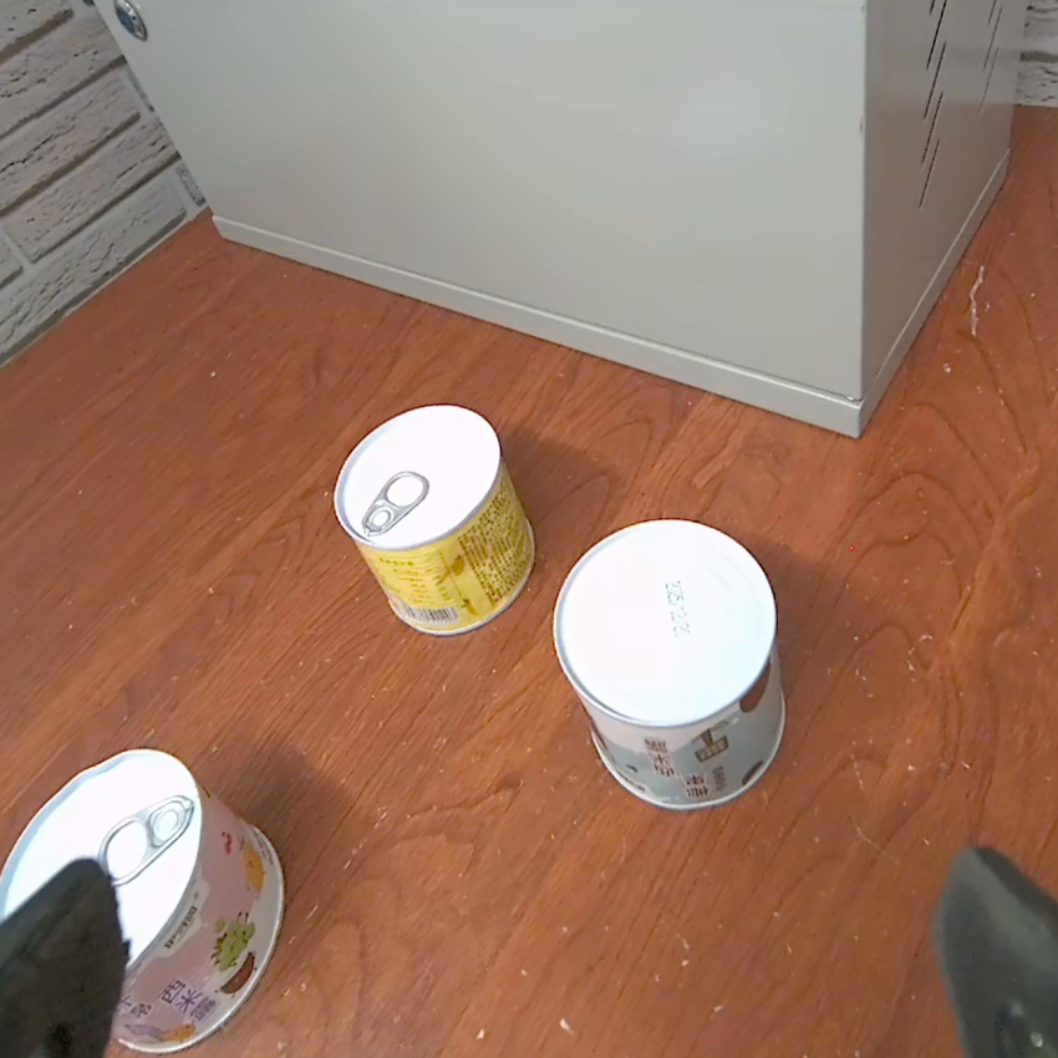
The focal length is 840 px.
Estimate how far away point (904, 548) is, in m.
0.349
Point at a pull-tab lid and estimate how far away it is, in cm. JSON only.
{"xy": [123, 820], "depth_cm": 29.3}
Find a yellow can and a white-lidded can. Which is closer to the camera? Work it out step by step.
Yellow can: at (431, 514), depth ≈ 34.8 cm
White-lidded can: at (664, 622), depth ≈ 28.7 cm
Depths: 28.7 < 34.8
Closer to the camera: white-lidded can
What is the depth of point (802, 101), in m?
0.298
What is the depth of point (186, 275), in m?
0.677
